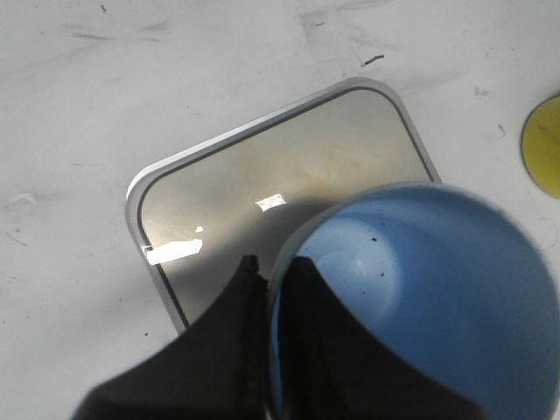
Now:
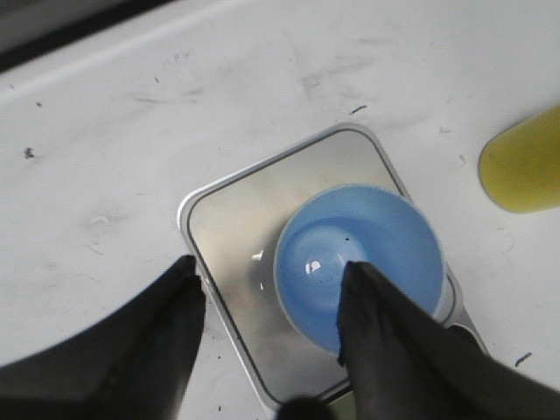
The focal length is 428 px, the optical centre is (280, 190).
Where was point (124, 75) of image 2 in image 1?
[58, 0]
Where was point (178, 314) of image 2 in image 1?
on the gripper
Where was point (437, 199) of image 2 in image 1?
[467, 181]
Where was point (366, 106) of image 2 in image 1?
[383, 56]
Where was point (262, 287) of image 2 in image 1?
hidden
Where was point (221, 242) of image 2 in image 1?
[186, 238]
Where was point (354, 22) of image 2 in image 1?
out of view
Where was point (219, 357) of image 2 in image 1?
hidden
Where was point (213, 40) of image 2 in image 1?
out of view
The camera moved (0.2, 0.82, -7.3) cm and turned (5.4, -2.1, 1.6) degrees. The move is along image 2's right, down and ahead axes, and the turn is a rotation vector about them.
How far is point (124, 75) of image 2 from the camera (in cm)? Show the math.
Same point in image 1: (58, 0)
Lens distortion: small
Without the rotation = (58, 0) rotated by (-5.4, 2.1, -1.6) degrees = (80, 55)
Shift in x = 80 − 124 = -44 px
Pixels from centre = 80 − 280 = -200 px
Depth = (focal length × move right − pixels from centre × move ahead) / shift = (428 × 0.2 − (-200) × (-7.3)) / (-44) = (85.6 − 1460) / (-44) = -1374.4 / (-44) = 31.2 cm
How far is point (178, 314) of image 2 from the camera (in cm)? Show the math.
Same point in image 1: it moves with the camera, so can't triangulate
Estimated depth ≈ 9.7 cm
